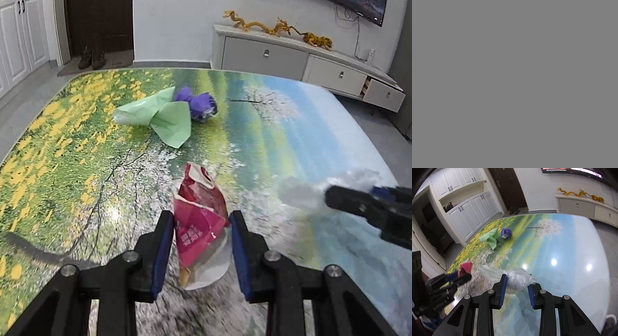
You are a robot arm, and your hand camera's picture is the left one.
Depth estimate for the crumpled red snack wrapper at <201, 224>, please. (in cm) 10.4 centimeters
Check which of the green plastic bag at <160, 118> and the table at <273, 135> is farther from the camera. The table
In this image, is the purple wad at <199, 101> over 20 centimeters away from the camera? Yes
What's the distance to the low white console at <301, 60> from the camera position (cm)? 117.6 centimeters
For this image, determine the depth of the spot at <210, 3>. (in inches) 44.4 inches
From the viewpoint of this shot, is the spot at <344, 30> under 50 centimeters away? No
